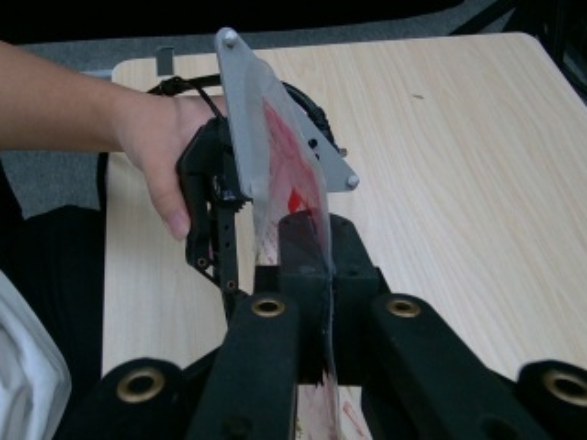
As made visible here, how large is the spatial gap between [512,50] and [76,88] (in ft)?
1.824

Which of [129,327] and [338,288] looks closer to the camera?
[338,288]

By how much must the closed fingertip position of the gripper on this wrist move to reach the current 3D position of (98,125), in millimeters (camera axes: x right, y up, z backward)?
(-144, 76, -165)

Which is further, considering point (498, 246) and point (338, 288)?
point (498, 246)

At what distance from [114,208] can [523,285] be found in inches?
16.30

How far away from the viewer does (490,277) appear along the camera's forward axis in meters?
0.396

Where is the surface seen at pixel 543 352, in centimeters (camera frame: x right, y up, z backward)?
(22.6, -12.0, -36.6)

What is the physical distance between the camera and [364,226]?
412 mm

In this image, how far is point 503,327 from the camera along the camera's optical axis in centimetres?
37.4

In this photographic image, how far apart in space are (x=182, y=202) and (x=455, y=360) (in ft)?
0.629

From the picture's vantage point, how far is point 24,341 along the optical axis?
353 millimetres

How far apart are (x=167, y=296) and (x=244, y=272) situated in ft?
0.242

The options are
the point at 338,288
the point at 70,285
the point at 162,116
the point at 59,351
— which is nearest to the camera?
the point at 338,288

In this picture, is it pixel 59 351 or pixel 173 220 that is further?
pixel 59 351

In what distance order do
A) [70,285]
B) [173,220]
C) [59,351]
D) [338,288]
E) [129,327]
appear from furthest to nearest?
[70,285] → [59,351] → [129,327] → [173,220] → [338,288]

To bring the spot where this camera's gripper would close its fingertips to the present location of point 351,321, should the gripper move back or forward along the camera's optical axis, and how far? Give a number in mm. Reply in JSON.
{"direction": "back", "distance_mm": 31}

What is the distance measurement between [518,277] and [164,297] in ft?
1.122

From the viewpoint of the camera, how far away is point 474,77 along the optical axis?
52.7 cm

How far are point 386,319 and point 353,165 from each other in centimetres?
38.7

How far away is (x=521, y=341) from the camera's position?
0.369 m

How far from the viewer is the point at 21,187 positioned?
42.33 inches

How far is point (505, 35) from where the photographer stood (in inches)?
22.60

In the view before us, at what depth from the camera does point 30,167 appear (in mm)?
1108

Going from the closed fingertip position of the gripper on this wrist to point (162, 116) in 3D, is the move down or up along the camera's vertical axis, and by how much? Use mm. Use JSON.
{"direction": "up", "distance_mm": 74}

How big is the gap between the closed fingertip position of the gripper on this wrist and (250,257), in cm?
27.6

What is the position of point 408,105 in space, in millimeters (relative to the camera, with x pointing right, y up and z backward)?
(140, 141, -495)

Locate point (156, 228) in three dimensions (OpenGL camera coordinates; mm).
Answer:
(-137, -8, -391)
